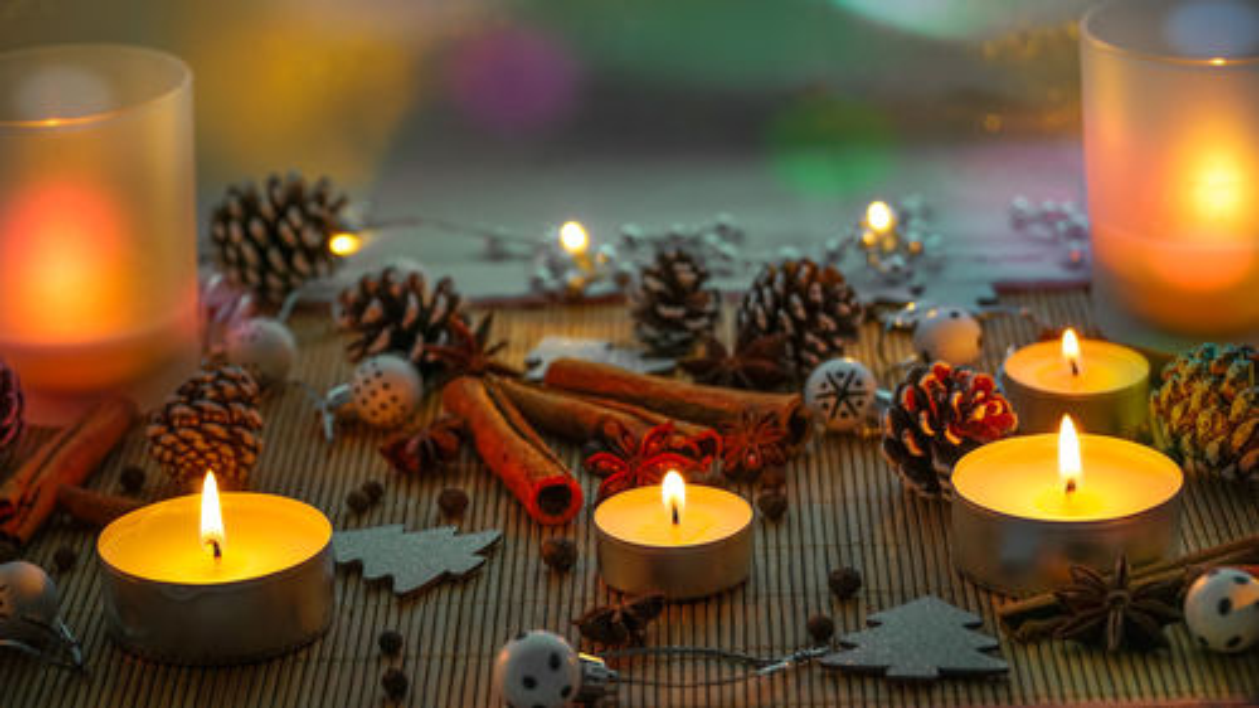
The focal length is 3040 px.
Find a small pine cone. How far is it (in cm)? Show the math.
Position in the image: (275, 235)
Endpoints: (217, 263), (346, 197)
Apparent size = √((346 - 217)² + (263 - 197)²) = 145 px
Actual size ≈ 3.3 cm
Distance from the camera = focal length · actual size / apparent size = 3040 · 3.3 / 145 = 69.2 cm
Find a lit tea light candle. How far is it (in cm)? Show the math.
Position in the image: (217, 578)
Endpoints: (104, 585), (331, 568)
Apparent size = √((331 - 104)² + (585 - 568)²) = 228 px
Actual size ≈ 4.0 cm
Distance from the camera = focal length · actual size / apparent size = 3040 · 4.0 / 228 = 53.3 cm
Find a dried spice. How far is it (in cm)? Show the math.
Position in the image: (648, 457)
Endpoints: (587, 469), (716, 447)
Apparent size = √((716 - 587)² + (469 - 447)²) = 131 px
Actual size ≈ 2.5 cm
Distance from the camera = focal length · actual size / apparent size = 3040 · 2.5 / 131 = 58.0 cm
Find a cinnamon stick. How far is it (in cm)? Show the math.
Position in the image: (678, 396)
Endpoints: (547, 371), (812, 424)
Apparent size = √((812 - 547)² + (424 - 371)²) = 270 px
Actual size ≈ 5.5 cm
Distance from the camera = focal length · actual size / apparent size = 3040 · 5.5 / 270 = 61.9 cm
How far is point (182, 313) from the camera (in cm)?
64.0
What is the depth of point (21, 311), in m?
0.621
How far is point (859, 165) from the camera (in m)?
0.790
